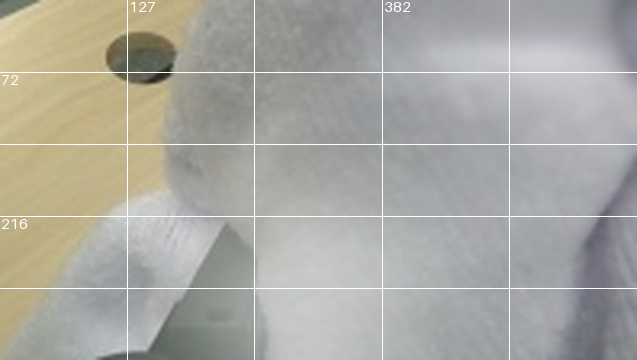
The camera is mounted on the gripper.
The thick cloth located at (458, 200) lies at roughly 67mm from the camera.
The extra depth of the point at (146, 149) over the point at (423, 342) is 390mm.
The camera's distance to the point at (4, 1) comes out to 1386mm.
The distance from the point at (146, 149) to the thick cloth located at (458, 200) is 413mm.
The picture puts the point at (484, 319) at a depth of 69mm.
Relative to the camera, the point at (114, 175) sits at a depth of 445mm.
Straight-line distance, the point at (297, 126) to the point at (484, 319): 28mm.
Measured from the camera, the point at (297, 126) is 74mm away.
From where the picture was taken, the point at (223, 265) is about 85mm away.
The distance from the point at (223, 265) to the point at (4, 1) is 1467mm.
